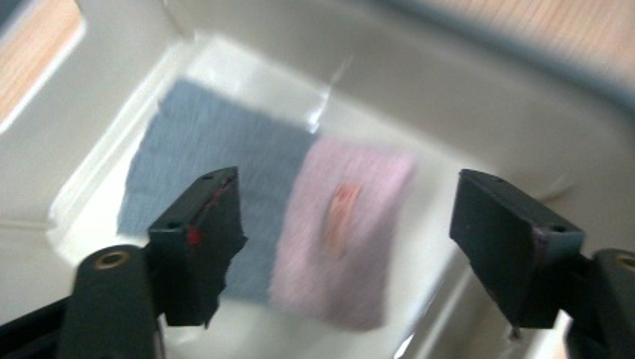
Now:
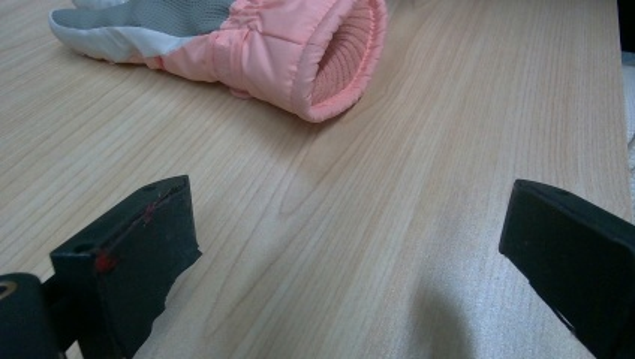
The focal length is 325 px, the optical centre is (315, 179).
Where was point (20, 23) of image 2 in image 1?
out of view
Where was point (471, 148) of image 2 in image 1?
out of view
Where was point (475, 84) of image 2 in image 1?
out of view
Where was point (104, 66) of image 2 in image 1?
out of view
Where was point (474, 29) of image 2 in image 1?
out of view
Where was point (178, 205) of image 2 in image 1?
on the gripper
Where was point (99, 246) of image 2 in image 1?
on the gripper
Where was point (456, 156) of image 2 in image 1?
out of view
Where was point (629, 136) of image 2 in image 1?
out of view
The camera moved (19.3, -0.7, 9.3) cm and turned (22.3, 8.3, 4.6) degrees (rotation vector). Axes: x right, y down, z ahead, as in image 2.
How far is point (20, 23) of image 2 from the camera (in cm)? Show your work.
In image 1: out of view, so can't triangulate
Depth ≈ 22.7 cm
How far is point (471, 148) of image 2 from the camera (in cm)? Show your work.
In image 1: out of view, so can't triangulate
Depth ≈ 14.9 cm
